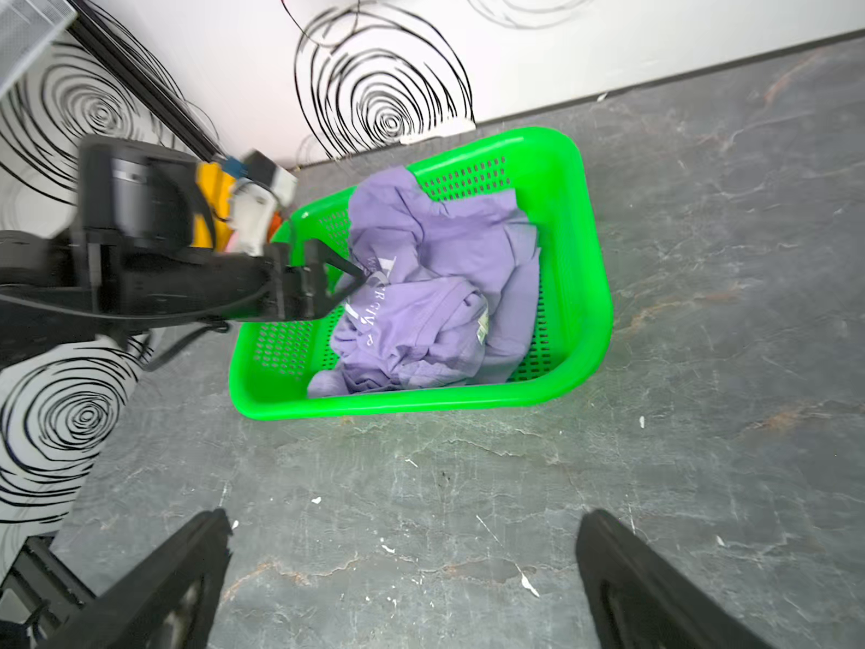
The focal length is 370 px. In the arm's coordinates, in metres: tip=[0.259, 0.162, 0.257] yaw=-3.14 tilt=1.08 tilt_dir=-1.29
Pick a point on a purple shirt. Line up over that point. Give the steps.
Purple shirt: pixel (445, 290)
Where the gripper would land: (552, 554)
Offset right in the image ≈ -0.054 m
Offset up in the image ≈ 0.214 m
Image right, in the arm's axes = (cos(yaw), sin(yaw)) = (cos(-3.14), sin(-3.14)) = (-1.000, -0.002)
Image up, in the arm's axes = (-sin(yaw), cos(yaw)) = (0.002, -1.000)
Move = offset right × image right + offset up × image up = -0.054 × (-1.000, -0.002) + 0.214 × (0.002, -1.000) = (0.054, -0.214) m
Target = tip + move = (0.259, 0.162) + (0.054, -0.214) = (0.313, -0.052) m
Length of the move = √(0.054² + (-0.214)²) = 0.221 m
Lined up before the move (within 0.02 m)? 0.221 ≥ 0.02, so no
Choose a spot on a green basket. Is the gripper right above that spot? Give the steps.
Green basket: pixel (586, 279)
Where the gripper would land: (552, 554)
Offset right in the image ≈ 0.069 m
Offset up in the image ≈ 0.160 m
Image right, in the arm's axes = (cos(yaw), sin(yaw)) = (cos(-3.14), sin(-3.14)) = (-1.000, -0.002)
Image up, in the arm's axes = (-sin(yaw), cos(yaw)) = (0.002, -1.000)
Move = offset right × image right + offset up × image up = 0.069 × (-1.000, -0.002) + 0.160 × (0.002, -1.000) = (-0.069, -0.160) m
Target = tip + move = (0.259, 0.162) + (-0.069, -0.160) = (0.190, 0.002) m
Length of the move = √((-0.069)² + (-0.160)²) = 0.174 m
Lined up (within 0.02 m)? 0.174 ≥ 0.02, so no
